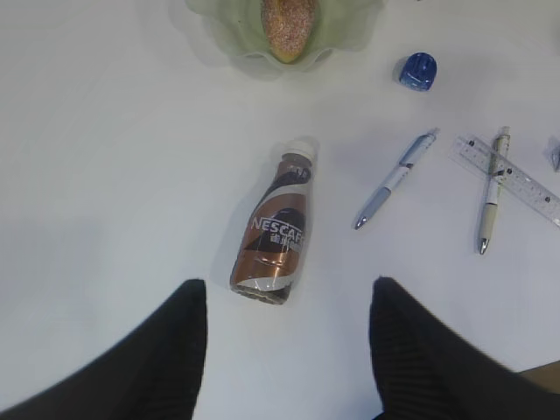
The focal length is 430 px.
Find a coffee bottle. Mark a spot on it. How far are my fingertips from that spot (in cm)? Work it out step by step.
Where the fingertips would meet: pixel (289, 309), depth ≈ 12.0 cm
Coffee bottle: pixel (276, 231), depth ≈ 39.5 cm
Ahead = object depth - fingertip depth = 39.5 - 12.0 = 27.5 cm
Right of the fingertips ≈ -0.7 cm
Down from the fingertips ≈ 0.1 cm
Straight-line distance = √(ahead² + right² + down²) = √(27.5² + (-0.7)² + 0.1²) = 27.5 cm
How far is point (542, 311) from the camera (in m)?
0.435
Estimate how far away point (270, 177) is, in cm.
46.9
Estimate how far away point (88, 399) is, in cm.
6.6
